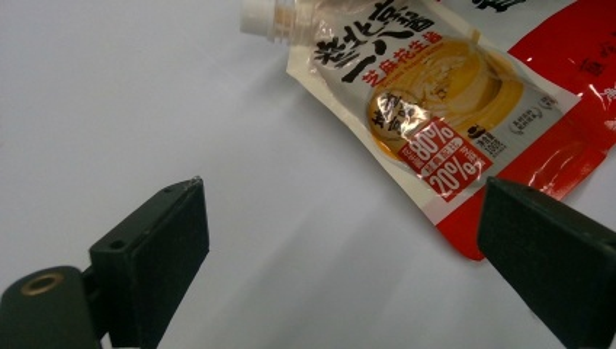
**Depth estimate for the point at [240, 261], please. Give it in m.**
0.137

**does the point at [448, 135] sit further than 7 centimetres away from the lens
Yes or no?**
Yes.

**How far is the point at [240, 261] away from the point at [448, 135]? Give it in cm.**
10.3

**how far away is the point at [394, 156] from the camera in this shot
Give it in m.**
0.140

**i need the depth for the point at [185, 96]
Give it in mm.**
189

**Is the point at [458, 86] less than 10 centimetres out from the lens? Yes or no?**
No.

